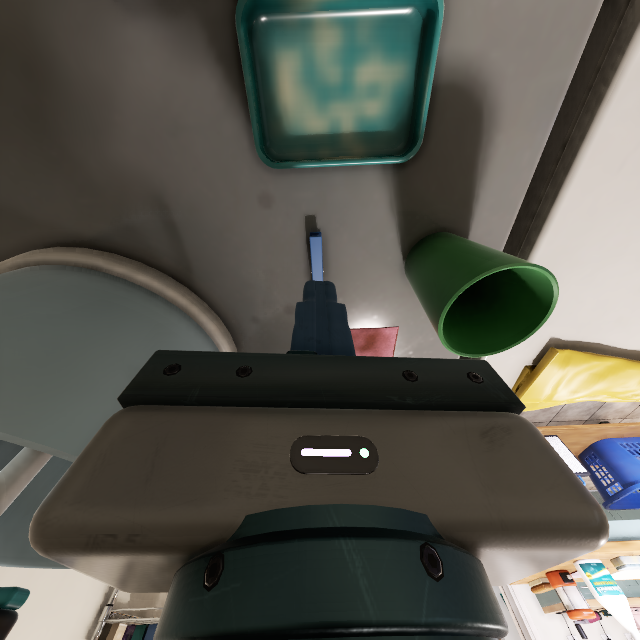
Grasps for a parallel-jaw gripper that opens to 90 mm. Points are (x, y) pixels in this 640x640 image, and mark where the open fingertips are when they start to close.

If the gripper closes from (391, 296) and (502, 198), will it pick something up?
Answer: No

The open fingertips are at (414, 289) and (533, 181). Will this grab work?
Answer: No

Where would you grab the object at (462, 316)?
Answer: [[425, 331], [527, 247]]

